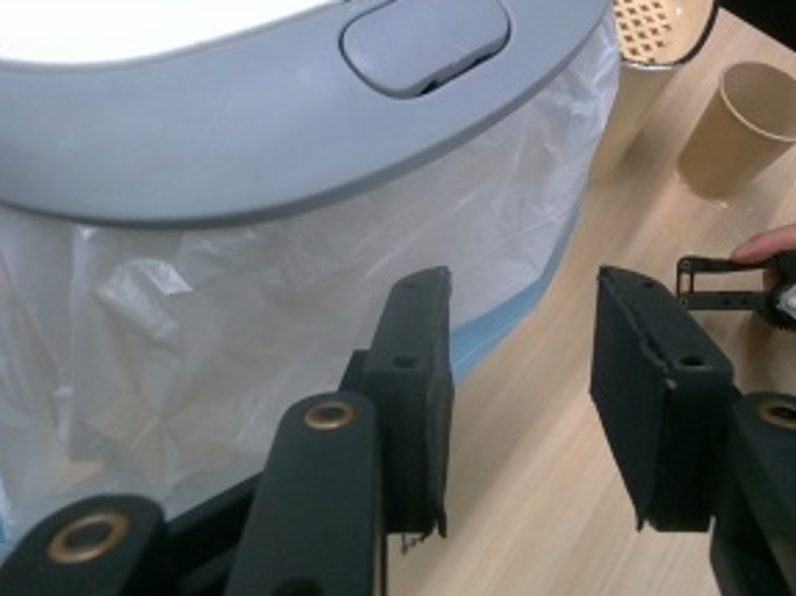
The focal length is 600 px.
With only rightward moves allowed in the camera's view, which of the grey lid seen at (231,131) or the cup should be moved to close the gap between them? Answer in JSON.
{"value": "the grey lid"}

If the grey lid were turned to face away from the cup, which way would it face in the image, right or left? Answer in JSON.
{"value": "left"}

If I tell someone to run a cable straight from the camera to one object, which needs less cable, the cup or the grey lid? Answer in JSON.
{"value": "the grey lid"}

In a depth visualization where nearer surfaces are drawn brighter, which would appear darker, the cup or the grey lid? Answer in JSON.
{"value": "the cup"}

